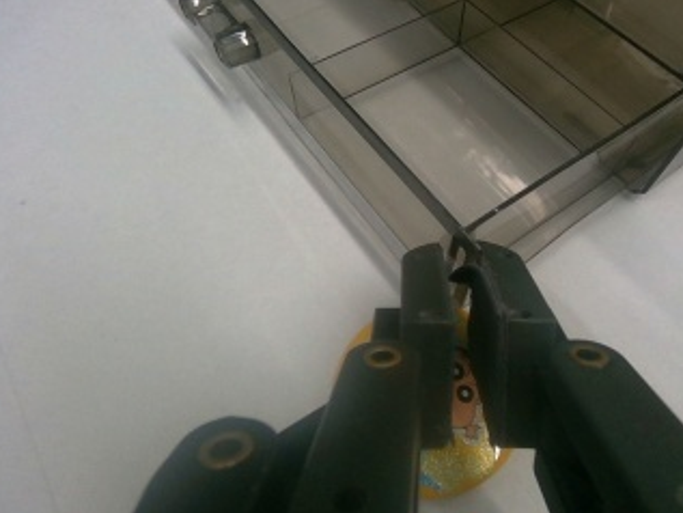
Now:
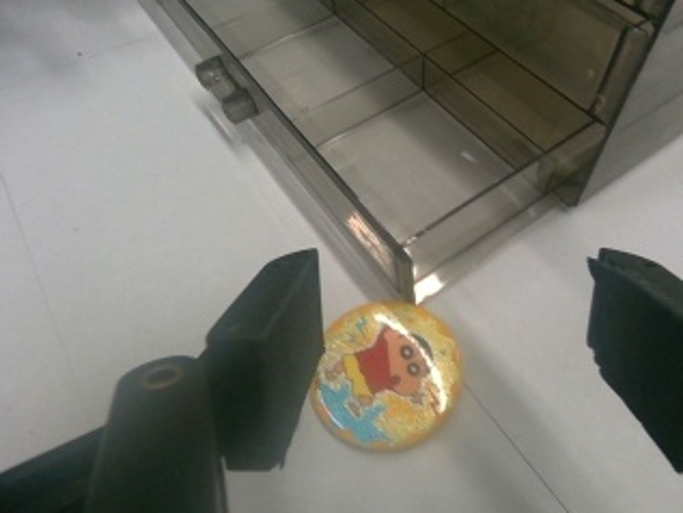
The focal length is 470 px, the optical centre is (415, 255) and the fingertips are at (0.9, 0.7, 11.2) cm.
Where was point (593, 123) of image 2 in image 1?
out of view
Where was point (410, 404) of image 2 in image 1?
[463, 439]
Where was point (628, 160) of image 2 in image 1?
out of view
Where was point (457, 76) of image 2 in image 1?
[509, 26]
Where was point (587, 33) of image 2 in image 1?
out of view
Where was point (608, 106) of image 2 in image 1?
out of view
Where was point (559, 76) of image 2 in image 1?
[646, 30]
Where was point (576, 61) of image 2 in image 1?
[675, 11]
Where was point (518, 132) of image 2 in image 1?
[588, 99]
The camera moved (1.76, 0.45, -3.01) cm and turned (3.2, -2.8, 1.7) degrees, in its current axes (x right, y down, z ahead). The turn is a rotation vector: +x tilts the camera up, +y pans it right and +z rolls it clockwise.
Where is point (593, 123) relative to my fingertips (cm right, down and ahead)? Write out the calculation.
Match in image 1: out of view, so can't triangulate
Estimated depth ≈ 14.3 cm
Right of the camera = (x − centre x) × depth / focal length = (593 − 415) × 14.3 / 470 = 5.4 cm
Down from the camera = (y − centre y) × depth / focal length = (123 − 255) × 14.3 / 470 = -4.0 cm
From the fingertips = (right, down, depth) − fingertips = (5.4, -4.0, 14.3) − (0.9, 0.7, 11.2) = (4.5, -4.7, 3.1) cm
If I closed now, would that point be between the fingertips? no
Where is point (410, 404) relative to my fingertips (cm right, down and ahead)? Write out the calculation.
Match in image 1: (463, 439)
Lens distortion: small
With the camera's turn undone = (463, 439) rotated by (-3.2, 2.8, -1.7) degrees = (494, 469)
Disparity in x = 494 − 410 = 84 px
Pixels from centre = 494 − 415 = 79 px
Depth = (focal length × move right − pixels from centre × move ahead) / disparity = (470 × 1.76 − 79 × (-3.01)) / 84 = (827.2 − (-237.79)) / 84 = 1064.99 / 84 = 12.7 cm
Right of the camera = (x − centre x) × depth / focal length = (410 − 415) × 12.7 / 470 = -0.1 cm
Down from the camera = (y − centre y) × depth / focal length = (404 − 255) × 12.7 / 470 = 4.0 cm
From the fingertips = (right, down, depth) − fingertips = (-0.1, 4.0, 12.7) − (0.9, 0.7, 11.2) = (-1.0, 3.3, 1.5) cm
If I closed now, would that point be between the fingertips? no
